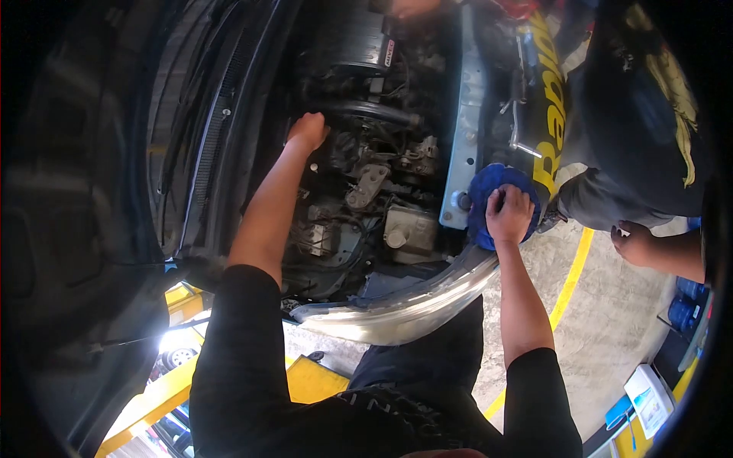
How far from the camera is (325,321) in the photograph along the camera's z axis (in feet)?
1.715

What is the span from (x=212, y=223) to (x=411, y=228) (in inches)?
20.64

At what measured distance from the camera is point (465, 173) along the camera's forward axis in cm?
46.0

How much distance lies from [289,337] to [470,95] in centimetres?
195.8

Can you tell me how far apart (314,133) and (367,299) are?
0.366 meters

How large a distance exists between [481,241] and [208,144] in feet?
2.126

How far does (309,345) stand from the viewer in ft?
5.795

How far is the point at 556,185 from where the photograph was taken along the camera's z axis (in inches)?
34.42

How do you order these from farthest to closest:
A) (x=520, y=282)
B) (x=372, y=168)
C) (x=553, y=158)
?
(x=372, y=168), (x=553, y=158), (x=520, y=282)

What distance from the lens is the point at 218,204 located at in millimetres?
467

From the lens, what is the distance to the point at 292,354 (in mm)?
1785

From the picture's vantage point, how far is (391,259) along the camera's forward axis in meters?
0.721

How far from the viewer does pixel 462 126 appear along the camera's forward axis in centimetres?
44.5

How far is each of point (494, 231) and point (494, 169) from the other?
13.3 cm

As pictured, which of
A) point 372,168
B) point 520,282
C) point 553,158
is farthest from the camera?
point 372,168

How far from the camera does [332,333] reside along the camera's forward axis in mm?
535

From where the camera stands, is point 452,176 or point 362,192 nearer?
point 452,176

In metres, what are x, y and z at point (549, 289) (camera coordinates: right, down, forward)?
(1.110, 0.328, 1.031)

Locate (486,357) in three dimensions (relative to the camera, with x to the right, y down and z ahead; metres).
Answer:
(0.357, 0.354, 0.532)

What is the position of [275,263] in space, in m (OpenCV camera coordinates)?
(-0.115, 0.040, 0.298)

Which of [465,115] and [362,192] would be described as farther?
[362,192]

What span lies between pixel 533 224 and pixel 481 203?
135 millimetres

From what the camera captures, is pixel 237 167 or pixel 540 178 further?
pixel 237 167
